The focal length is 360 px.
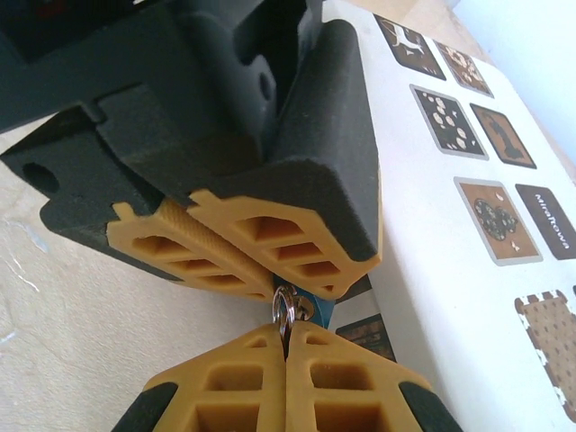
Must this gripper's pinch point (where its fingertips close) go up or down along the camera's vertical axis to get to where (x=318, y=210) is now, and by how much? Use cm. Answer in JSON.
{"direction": "up", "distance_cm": 3.4}

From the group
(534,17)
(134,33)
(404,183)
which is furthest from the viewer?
(534,17)

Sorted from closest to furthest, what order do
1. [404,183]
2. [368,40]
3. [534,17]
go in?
[404,183]
[368,40]
[534,17]

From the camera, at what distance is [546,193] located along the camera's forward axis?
18.7cm

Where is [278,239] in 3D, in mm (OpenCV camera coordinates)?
(-1, 5, 67)

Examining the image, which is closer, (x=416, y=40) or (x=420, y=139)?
(x=420, y=139)

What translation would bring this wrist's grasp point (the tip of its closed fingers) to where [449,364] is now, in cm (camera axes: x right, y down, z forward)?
(4.6, 0.9, 0.7)

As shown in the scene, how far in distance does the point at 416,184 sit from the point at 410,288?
4.4 centimetres

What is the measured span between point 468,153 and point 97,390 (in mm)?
190

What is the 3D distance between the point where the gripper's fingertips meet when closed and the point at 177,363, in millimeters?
83

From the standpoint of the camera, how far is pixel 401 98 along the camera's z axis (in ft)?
0.53

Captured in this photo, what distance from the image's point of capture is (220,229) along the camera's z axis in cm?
6.2

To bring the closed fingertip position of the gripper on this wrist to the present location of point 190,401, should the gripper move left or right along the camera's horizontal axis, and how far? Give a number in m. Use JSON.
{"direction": "left", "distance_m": 0.017}

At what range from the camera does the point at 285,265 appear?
0.253 ft

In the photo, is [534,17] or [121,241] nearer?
[121,241]

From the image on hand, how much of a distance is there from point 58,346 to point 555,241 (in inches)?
8.75

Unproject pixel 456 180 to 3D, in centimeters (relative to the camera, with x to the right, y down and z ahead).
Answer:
(7.3, -1.4, 15.1)

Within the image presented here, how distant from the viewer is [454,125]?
17.4 cm

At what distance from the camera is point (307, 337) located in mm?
84

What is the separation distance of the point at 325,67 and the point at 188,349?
138 mm

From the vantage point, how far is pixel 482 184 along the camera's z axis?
0.16 metres

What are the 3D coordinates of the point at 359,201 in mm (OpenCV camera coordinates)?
(12, -2, 59)

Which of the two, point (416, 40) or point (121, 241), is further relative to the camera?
point (416, 40)

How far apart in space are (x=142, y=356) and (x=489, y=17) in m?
0.68

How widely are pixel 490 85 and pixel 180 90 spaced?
0.24 meters

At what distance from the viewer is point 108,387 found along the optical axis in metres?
0.14

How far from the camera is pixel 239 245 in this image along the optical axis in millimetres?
69
